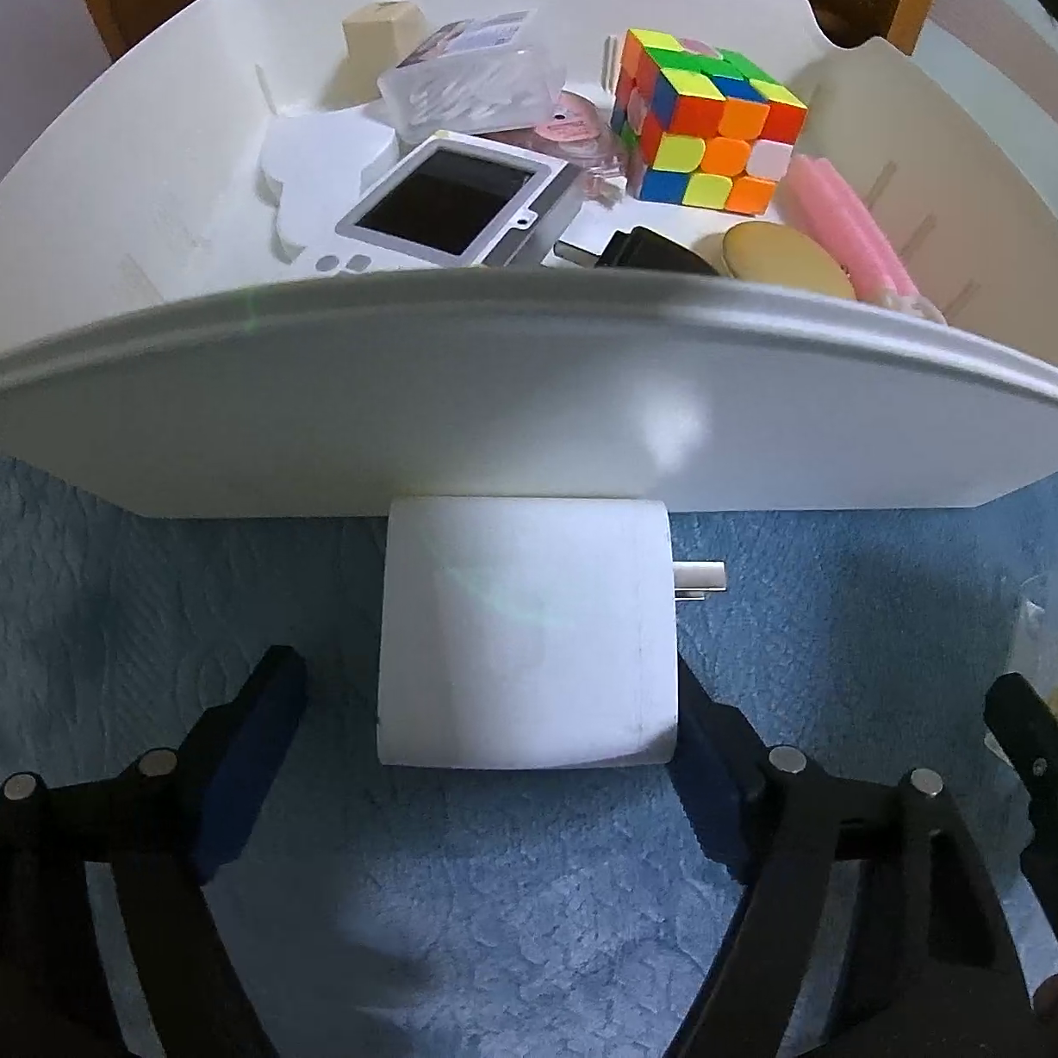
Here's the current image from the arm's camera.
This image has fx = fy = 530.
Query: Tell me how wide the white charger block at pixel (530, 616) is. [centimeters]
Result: 5.5 centimeters
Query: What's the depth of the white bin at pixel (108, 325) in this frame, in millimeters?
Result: 49 millimeters
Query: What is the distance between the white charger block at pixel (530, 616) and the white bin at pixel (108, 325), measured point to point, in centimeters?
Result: 8.1 centimeters
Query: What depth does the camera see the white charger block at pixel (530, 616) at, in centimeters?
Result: 9.5 centimeters
